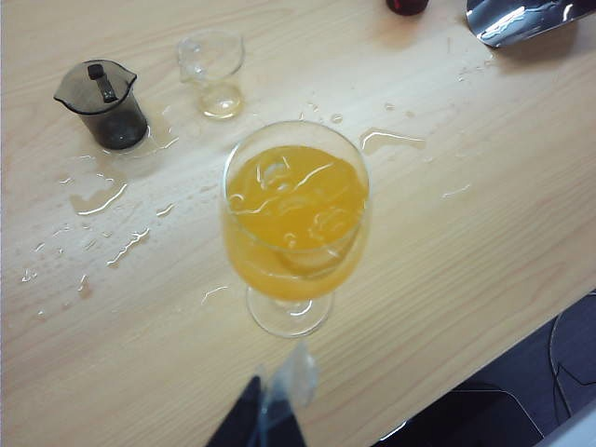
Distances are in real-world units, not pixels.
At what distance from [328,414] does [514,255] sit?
0.22m

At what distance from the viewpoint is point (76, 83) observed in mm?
375

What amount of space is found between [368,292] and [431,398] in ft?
0.31

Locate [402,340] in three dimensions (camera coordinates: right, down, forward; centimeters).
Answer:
(8.0, 9.5, 34.9)

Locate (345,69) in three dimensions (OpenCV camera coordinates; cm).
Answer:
(4.4, -16.9, 46.1)

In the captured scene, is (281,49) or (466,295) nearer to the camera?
(466,295)

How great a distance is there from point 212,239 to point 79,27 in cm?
29.8

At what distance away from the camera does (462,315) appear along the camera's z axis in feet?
1.18

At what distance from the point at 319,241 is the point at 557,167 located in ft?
1.12

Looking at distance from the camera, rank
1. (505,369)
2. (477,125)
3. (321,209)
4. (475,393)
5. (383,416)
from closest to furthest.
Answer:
(321,209)
(383,416)
(477,125)
(475,393)
(505,369)

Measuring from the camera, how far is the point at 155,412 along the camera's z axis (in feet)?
1.05

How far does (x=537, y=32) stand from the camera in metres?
0.47

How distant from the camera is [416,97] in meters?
0.45

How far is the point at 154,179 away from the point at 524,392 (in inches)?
37.61

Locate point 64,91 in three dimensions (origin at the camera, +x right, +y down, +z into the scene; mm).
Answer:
(-207, -114, 364)

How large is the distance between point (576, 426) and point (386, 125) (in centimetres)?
31.0

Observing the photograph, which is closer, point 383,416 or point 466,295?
point 383,416

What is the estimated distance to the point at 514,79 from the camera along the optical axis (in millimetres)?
466

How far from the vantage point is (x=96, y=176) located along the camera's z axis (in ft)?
1.30

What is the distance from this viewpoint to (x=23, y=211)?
379mm

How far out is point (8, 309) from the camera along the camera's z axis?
13.60 inches

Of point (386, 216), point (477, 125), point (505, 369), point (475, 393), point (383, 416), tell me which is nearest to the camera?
point (383, 416)
